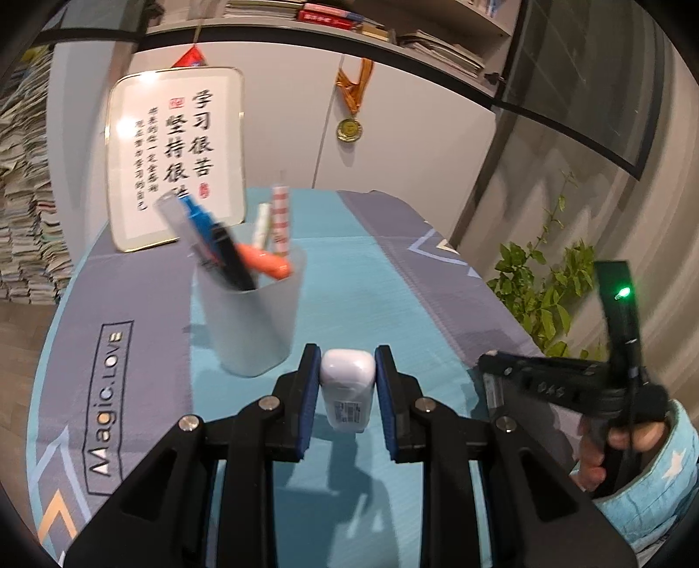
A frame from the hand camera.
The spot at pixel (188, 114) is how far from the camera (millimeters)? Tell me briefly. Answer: Relative to the camera, the spot at pixel (188, 114) sits at a depth of 247 mm.
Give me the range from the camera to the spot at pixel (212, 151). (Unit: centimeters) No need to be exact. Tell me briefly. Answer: The distance from the camera to the spot at pixel (212, 151) is 29 cm.
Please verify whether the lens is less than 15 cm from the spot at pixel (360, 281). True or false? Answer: False
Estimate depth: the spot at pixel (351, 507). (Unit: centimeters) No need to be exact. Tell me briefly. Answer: The z-distance from the camera to the spot at pixel (351, 507) is 13 cm.
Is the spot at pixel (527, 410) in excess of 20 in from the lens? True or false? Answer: False
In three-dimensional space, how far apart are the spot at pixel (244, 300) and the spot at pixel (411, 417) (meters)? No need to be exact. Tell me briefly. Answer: Straight-line distance, the spot at pixel (244, 300) to the spot at pixel (411, 417): 0.11 m.
